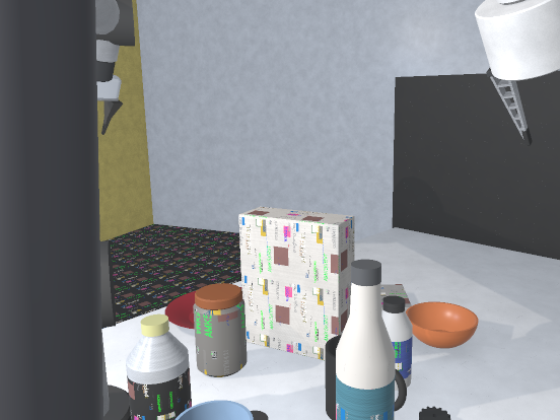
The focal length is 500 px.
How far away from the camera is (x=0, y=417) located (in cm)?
20.7

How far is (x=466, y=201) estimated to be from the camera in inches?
51.51

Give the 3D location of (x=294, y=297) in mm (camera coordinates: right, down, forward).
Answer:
(23, 133, 760)

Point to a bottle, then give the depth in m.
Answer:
[364, 387], 0.478 m

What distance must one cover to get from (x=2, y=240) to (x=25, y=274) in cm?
1.5

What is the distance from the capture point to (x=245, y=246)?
78.7 centimetres

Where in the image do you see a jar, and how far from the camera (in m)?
(220, 330), 0.705 m

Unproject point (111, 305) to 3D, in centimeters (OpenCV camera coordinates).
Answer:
(-17.7, 10.1, 54.3)

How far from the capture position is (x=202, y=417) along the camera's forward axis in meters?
0.490

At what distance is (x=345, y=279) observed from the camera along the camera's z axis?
73.9cm

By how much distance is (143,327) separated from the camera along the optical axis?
1.866 ft

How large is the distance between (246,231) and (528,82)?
810 mm

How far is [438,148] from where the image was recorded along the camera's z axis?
134.1 centimetres

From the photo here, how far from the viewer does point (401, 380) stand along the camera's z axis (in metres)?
0.580
